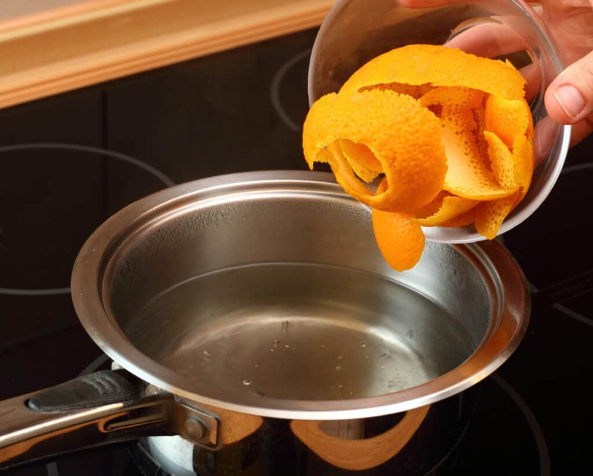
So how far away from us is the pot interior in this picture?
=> 58.9cm
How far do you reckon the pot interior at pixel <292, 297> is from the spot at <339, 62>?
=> 11.0cm
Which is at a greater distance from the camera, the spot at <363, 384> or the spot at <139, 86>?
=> The spot at <139, 86>
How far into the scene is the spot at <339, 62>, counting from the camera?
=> 54.9cm
